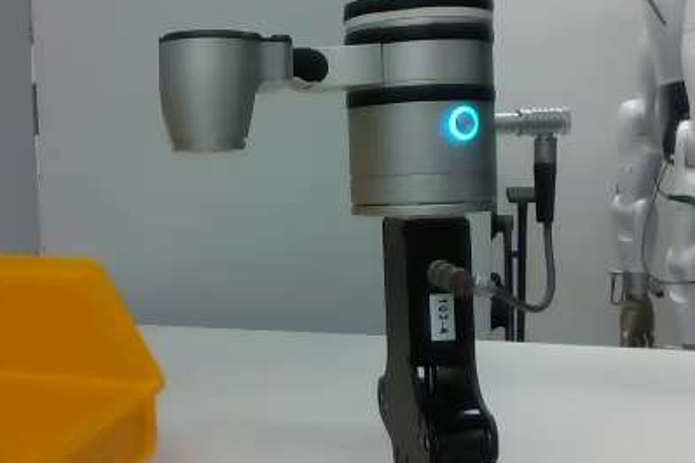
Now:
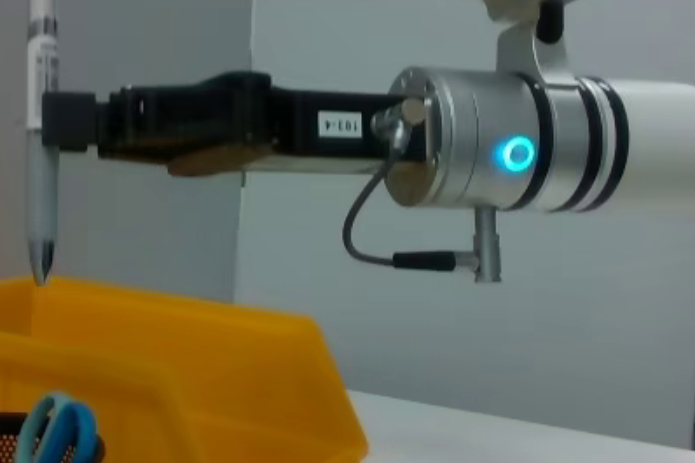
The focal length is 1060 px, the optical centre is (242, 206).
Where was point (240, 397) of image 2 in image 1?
[30, 347]
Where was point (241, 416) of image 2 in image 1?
[34, 366]
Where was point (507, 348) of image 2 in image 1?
[312, 265]
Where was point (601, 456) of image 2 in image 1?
hidden
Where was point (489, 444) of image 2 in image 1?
[297, 360]
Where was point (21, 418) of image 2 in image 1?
out of view
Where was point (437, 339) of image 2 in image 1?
[245, 265]
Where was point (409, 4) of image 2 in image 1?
out of view
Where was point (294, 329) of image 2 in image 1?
[77, 272]
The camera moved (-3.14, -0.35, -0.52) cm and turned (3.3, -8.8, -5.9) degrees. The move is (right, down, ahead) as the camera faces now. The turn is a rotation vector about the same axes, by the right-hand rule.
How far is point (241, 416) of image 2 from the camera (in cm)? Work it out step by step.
Match in image 1: (34, 366)
Lens distortion: small
With the camera's turn undone = (34, 366) rotated by (-3.3, 8.8, 5.9) degrees = (180, 412)
Disparity in x = 180 - 241 = -61 px
Pixels from centre = 180 - 242 = -62 px
Depth = (focal length * move right - pixels from centre * move ahead) / disparity = (1060 * (-3.14) - (-62) * (-0.52)) / (-61) = (-3328.4 - 32.24) / (-61) = -3360.64 / (-61) = 55.1 cm
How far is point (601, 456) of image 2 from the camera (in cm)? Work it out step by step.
Match in image 1: hidden, so can't triangulate
Depth: about 74.8 cm
